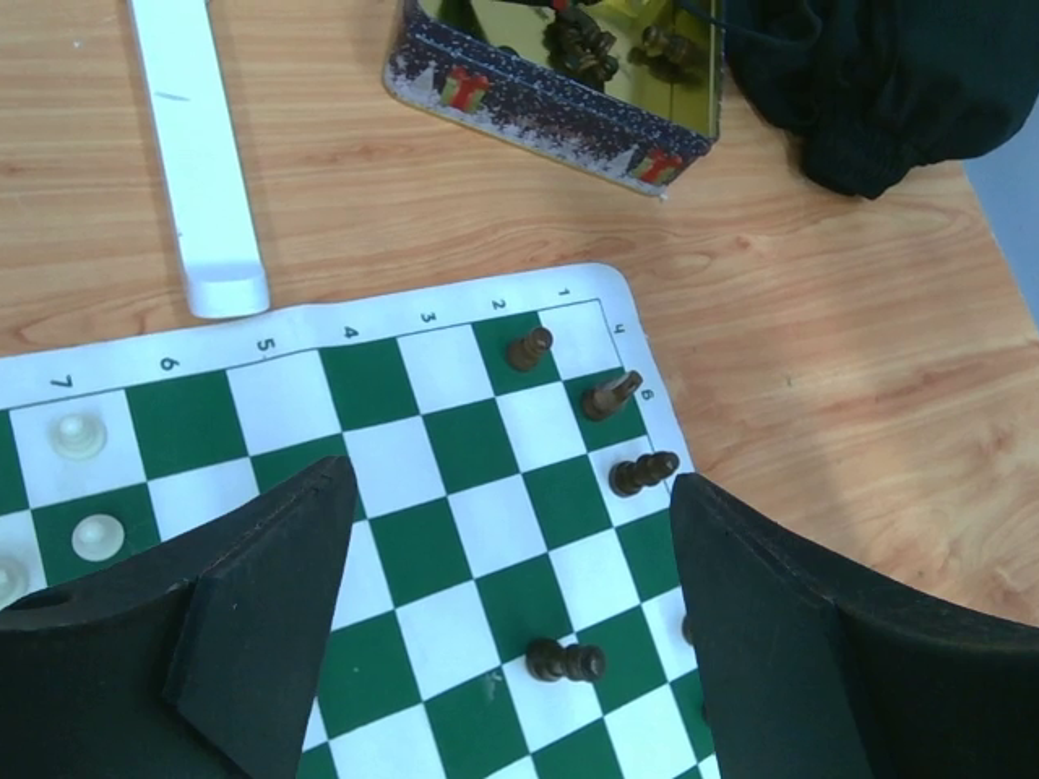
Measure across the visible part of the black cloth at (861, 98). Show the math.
Physical size ≈ 17.2 cm
Endpoints: (749, 98), (1036, 98)
Apparent size = 1036 − 749 = 287 px
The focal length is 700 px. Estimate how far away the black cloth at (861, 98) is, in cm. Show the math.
Distance = focal length × physical size / apparent size = 700 × 17.2 / 287 = 42.0 cm
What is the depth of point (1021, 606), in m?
0.429
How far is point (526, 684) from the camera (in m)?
0.293
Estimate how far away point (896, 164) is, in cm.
44.1
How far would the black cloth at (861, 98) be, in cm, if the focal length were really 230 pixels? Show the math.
Distance = focal length × physical size / apparent size = 230 × 17.2 / 287 = 13.8 cm
